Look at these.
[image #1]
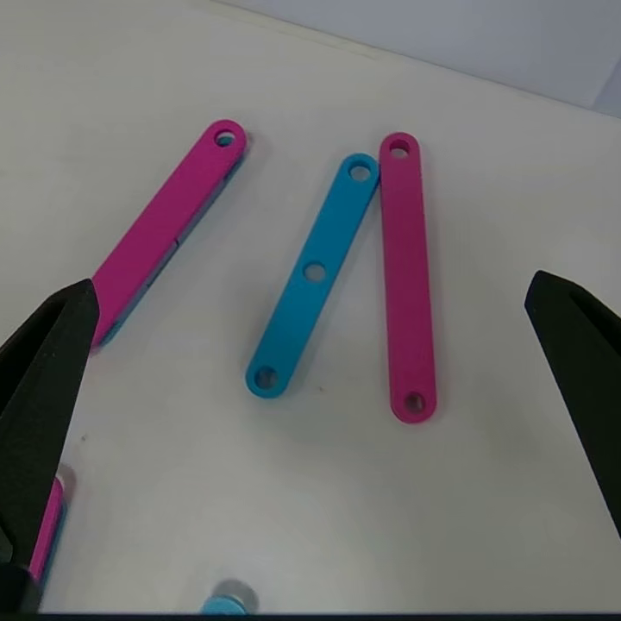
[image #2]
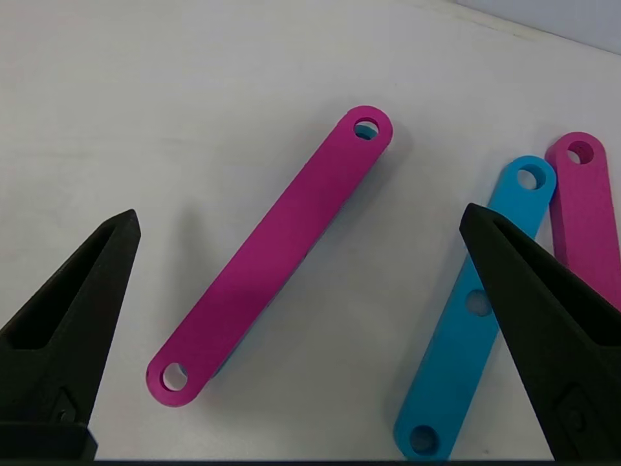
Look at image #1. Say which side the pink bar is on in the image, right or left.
right
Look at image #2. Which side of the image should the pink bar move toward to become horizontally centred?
right
